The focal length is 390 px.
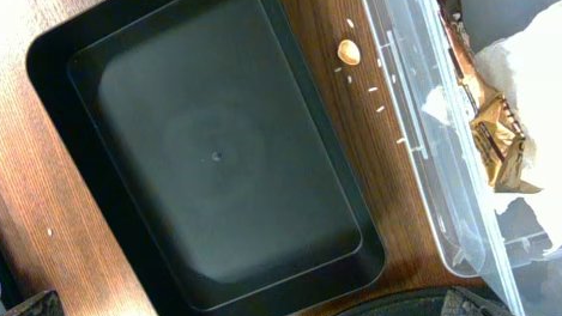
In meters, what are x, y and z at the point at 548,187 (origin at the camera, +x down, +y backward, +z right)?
(0.022, -0.293, 0.194)

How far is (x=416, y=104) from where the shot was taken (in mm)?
317

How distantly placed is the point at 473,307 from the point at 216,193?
10.33 inches

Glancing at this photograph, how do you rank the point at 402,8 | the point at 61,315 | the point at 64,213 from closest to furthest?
the point at 61,315
the point at 402,8
the point at 64,213

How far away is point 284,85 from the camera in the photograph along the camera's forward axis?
31.4 cm

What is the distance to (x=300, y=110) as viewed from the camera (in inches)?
12.51

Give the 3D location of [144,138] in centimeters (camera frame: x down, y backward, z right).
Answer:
(-1.6, -32.0, -11.4)

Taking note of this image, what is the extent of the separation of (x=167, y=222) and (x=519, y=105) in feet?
0.948

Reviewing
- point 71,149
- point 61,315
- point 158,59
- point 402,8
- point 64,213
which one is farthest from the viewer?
point 64,213

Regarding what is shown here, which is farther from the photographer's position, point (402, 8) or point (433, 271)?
point (433, 271)

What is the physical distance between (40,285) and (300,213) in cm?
25.1

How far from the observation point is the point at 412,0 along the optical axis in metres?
0.223

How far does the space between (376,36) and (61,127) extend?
251mm

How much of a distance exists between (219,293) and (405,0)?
0.272m

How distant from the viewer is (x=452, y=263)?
333mm

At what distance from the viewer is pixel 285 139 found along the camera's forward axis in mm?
321

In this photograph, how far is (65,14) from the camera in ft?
1.003

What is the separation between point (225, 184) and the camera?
0.327 m

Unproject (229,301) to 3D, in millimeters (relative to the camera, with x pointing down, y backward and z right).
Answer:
(129, -344, -47)

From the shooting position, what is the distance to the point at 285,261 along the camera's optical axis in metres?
0.338

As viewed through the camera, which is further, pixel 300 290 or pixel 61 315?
pixel 300 290

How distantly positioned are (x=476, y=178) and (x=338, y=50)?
144mm

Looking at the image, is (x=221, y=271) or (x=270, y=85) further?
(x=221, y=271)
